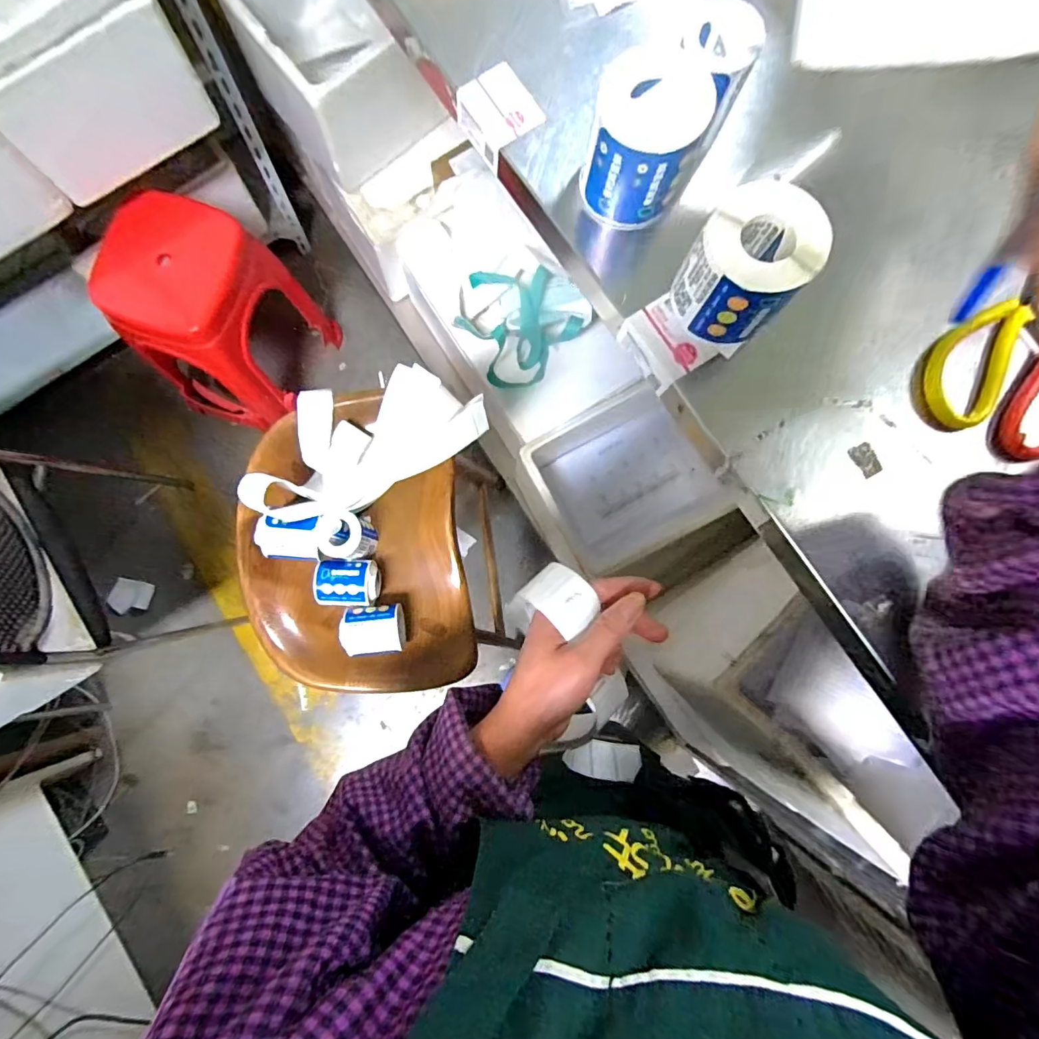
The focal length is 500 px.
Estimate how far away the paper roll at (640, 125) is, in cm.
35.9
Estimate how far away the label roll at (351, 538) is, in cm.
61.3
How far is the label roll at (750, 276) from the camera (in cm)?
33.5
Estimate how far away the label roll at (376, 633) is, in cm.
60.5
